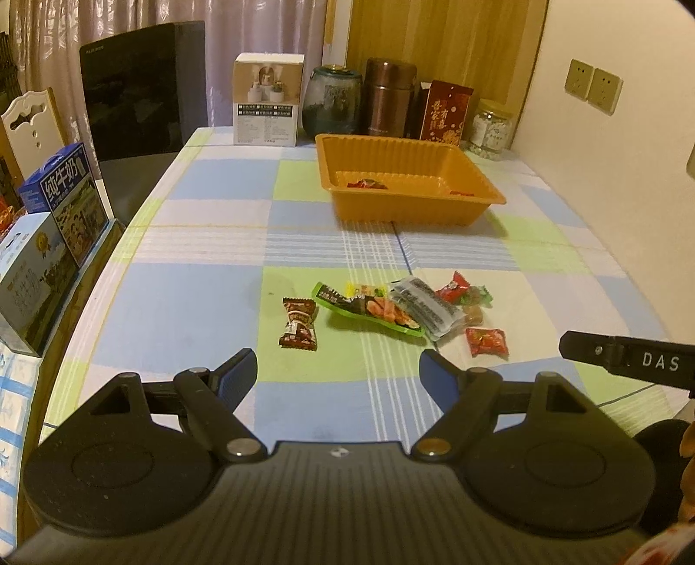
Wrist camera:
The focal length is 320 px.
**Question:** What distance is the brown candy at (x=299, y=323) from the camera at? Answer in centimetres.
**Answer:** Maybe 30.0 centimetres.

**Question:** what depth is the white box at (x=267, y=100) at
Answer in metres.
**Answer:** The depth is 0.552 metres.

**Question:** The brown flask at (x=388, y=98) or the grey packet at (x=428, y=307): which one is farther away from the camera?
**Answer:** It's the brown flask.

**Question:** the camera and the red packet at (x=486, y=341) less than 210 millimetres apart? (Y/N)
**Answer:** N.

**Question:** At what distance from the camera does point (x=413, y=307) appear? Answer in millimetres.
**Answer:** I'd say 329 millimetres.

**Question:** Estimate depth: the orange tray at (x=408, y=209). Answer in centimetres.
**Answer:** Depth: 43.7 centimetres.

